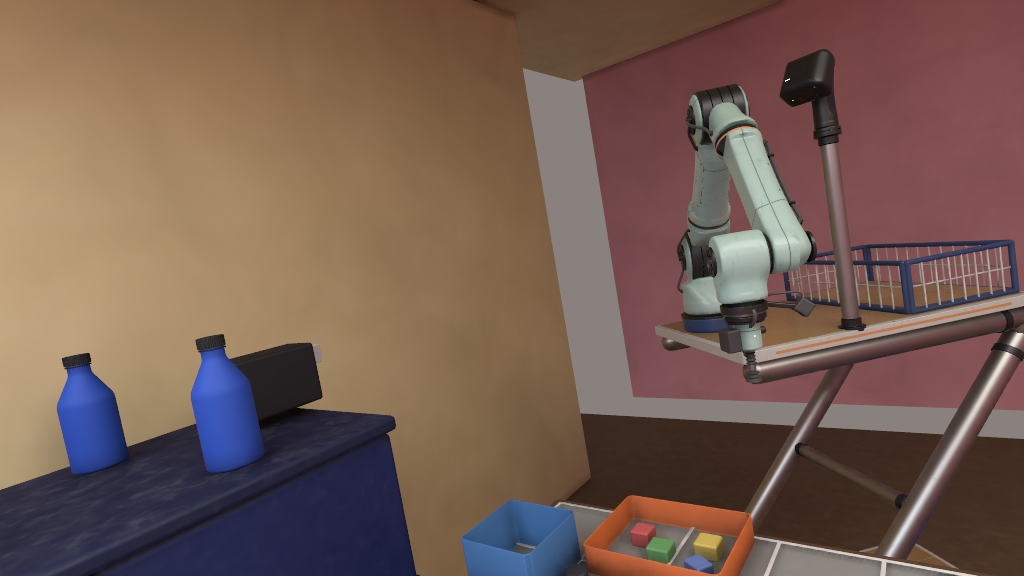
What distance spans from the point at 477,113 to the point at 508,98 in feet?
0.89

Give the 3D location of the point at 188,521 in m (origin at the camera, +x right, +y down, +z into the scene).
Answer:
(-0.452, 0.326, 0.766)

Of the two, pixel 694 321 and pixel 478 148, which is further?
pixel 478 148

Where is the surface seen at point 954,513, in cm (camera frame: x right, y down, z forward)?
(165.5, 84.3, 205.2)

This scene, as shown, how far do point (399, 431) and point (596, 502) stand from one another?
1.17 m

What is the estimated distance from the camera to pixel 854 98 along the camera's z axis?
3002 mm

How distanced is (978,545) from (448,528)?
5.999 feet

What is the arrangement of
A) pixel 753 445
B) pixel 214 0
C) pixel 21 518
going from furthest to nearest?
pixel 753 445 → pixel 214 0 → pixel 21 518

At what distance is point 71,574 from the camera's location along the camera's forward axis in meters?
0.66

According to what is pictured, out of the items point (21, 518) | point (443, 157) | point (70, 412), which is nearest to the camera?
point (21, 518)

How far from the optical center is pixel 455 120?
230.0 cm

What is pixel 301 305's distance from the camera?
167.2cm

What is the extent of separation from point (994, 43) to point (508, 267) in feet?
8.45

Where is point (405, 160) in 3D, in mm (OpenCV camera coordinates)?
(-400, -478, 2059)

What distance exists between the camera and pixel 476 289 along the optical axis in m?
2.31

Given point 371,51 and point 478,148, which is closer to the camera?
point 371,51

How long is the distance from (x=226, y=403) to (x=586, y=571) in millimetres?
626

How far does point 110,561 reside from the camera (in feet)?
2.27

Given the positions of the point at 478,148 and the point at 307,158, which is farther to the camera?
the point at 478,148

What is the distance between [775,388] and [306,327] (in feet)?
9.78

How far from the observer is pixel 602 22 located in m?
2.99

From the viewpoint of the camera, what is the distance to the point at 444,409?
2101 mm

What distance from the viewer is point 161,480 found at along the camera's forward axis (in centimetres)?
90.9
